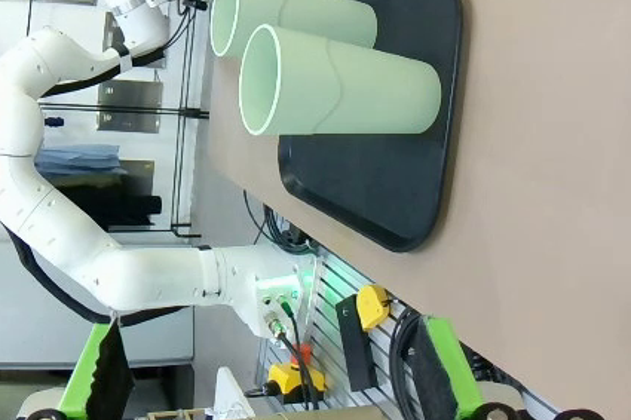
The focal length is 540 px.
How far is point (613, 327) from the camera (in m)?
0.278
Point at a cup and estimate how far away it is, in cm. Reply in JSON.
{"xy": [308, 83], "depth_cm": 38.6}
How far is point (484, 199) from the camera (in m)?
0.397
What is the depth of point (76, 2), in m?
3.930
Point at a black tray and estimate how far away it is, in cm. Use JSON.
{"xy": [377, 183], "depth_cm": 53.6}
